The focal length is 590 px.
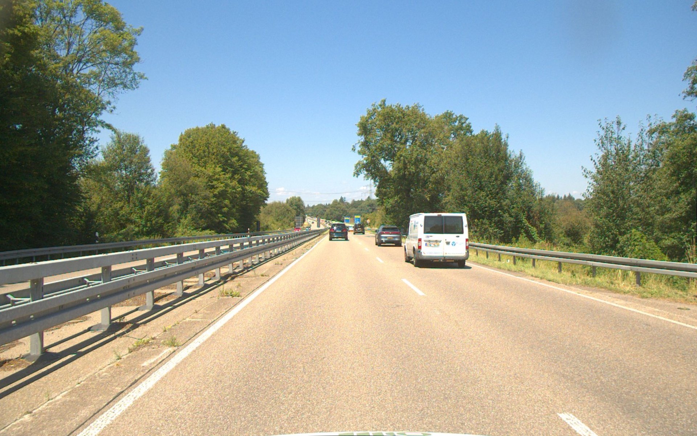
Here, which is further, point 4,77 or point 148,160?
point 148,160

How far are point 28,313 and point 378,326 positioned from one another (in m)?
4.71

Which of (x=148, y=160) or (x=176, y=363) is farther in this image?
(x=148, y=160)

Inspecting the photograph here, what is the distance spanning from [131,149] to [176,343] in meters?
51.7

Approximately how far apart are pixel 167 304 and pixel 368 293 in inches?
177

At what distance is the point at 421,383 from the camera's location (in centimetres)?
585

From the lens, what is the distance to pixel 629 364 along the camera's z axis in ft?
22.0

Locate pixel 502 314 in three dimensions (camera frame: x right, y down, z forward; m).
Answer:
(2.66, 1.71, 10.51)

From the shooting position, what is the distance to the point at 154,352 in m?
7.00

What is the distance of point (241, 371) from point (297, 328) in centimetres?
268

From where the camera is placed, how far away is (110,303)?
780cm

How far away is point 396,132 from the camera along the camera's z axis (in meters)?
72.9

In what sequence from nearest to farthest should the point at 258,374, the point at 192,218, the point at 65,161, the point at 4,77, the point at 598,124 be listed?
the point at 258,374, the point at 4,77, the point at 598,124, the point at 65,161, the point at 192,218

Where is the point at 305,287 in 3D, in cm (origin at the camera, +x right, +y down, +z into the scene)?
(-125, 178, 1495)

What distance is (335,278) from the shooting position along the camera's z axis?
17745mm

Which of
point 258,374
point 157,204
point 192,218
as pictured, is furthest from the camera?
point 192,218

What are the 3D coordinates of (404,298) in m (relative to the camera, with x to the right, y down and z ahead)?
(1.11, 1.74, 12.82)

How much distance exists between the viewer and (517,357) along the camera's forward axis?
7020 millimetres

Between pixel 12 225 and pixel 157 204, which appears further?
pixel 157 204

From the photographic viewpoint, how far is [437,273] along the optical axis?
20318mm

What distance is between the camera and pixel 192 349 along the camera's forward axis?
24.0ft

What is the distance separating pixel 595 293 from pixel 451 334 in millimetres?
7323

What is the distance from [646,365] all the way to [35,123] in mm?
30325
